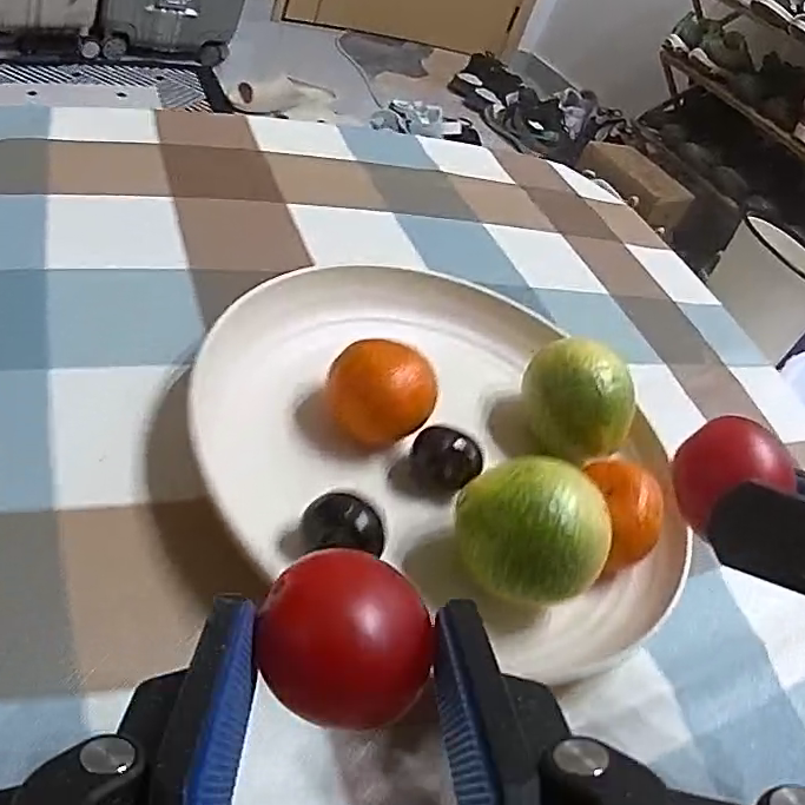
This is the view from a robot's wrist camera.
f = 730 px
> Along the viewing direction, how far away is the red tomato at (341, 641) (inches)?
4.3 inches
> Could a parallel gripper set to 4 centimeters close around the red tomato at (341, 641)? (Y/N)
Y
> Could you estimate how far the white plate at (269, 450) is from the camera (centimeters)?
25.5 centimeters
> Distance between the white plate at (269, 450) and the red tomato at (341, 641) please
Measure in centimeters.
15.0 centimeters
